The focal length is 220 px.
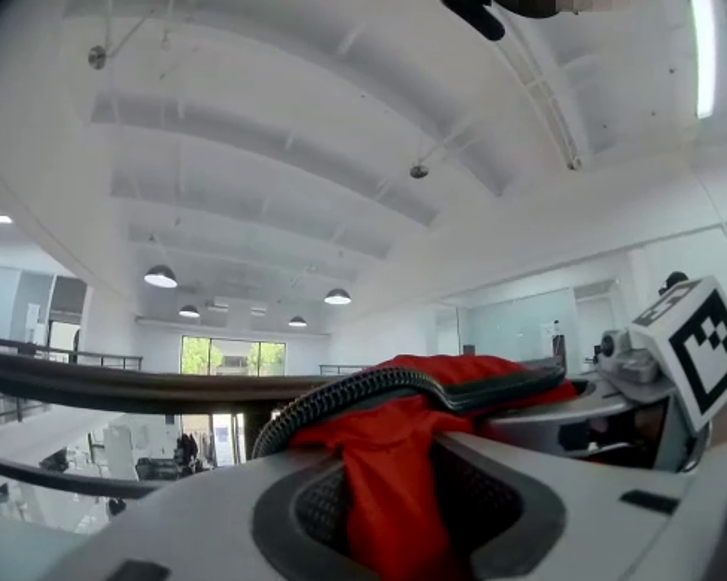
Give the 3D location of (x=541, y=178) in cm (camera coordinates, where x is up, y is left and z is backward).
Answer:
(168.3, -241.0, -244.2)

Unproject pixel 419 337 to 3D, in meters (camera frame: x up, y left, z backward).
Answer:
(-0.907, -1.075, -4.183)

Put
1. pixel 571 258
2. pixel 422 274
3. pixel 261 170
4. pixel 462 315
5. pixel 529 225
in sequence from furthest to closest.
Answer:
pixel 462 315, pixel 422 274, pixel 261 170, pixel 529 225, pixel 571 258

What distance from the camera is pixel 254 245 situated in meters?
4.708

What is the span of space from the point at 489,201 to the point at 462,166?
0.909 m

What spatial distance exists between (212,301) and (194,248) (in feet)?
6.214

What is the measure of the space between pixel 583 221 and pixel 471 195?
5.726ft

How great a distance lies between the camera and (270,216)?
13.407ft

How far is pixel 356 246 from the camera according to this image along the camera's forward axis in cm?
480.9

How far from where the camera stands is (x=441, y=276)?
12.453ft

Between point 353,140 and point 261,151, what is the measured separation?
1197 mm

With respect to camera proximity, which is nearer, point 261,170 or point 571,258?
point 571,258

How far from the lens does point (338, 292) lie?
4.260 m

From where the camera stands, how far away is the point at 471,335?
495.4 centimetres

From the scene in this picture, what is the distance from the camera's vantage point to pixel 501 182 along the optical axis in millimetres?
2907

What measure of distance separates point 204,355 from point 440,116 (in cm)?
773.7

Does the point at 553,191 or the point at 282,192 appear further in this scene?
the point at 282,192

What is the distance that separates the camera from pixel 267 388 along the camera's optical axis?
0.438m

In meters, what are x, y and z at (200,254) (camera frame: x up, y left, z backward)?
(0.841, 3.497, -4.435)

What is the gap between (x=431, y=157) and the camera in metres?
2.682

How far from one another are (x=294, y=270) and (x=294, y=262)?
178 millimetres

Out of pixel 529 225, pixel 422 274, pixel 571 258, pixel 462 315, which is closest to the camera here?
pixel 571 258
